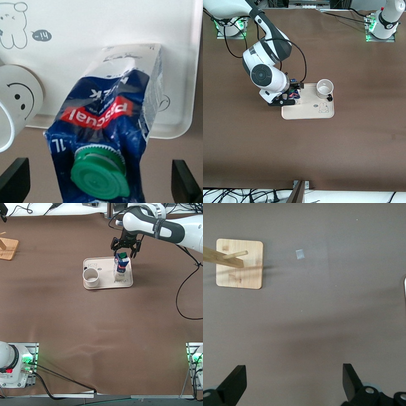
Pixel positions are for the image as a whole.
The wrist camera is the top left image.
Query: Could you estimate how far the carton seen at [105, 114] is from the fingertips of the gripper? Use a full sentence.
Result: The Euclidean distance from the gripper fingertips to the carton seen at [105, 114] is 3.7 centimetres.
